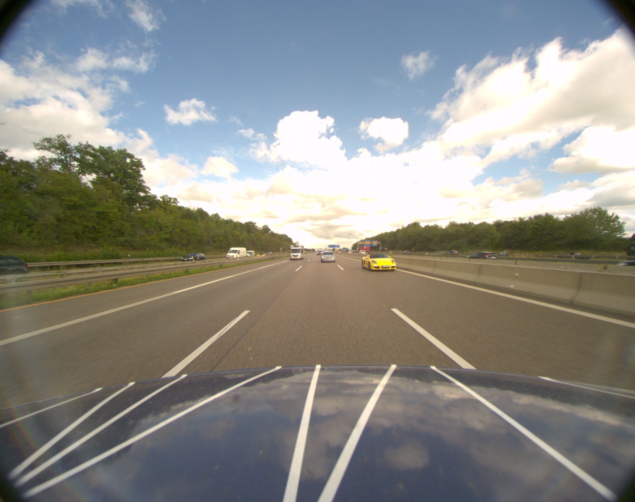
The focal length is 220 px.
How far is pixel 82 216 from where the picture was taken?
25596 millimetres

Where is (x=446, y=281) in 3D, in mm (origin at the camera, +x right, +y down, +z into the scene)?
(6206, 1335, 10843)

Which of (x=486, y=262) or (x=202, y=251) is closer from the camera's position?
(x=486, y=262)

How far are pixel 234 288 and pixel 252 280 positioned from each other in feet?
9.11

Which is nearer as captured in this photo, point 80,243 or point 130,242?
point 80,243

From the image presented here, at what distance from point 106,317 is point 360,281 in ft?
31.4

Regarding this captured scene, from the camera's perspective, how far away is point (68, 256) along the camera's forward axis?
21.2 metres

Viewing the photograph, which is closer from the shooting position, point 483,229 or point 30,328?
point 30,328

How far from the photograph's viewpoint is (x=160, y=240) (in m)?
36.8

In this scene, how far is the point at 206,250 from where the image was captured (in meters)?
50.2

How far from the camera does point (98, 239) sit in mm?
27850

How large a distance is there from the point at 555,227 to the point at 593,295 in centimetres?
5950

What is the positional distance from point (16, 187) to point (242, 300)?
35209 millimetres

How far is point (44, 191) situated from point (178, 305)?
3130cm

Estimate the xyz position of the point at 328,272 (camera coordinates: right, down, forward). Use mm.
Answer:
(688, 1380, 16495)

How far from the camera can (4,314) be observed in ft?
22.6

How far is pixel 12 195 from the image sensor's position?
72.6 feet

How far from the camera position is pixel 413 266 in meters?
15.5

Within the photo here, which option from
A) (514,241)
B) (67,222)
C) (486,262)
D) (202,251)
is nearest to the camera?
(486,262)

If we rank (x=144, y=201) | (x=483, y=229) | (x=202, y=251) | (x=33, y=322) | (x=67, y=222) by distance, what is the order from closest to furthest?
1. (x=33, y=322)
2. (x=67, y=222)
3. (x=144, y=201)
4. (x=202, y=251)
5. (x=483, y=229)

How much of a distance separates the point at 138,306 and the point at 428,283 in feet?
36.8

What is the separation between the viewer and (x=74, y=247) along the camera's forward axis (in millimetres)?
23953

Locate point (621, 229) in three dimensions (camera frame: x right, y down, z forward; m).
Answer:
(50.31, -3.98, 37.11)
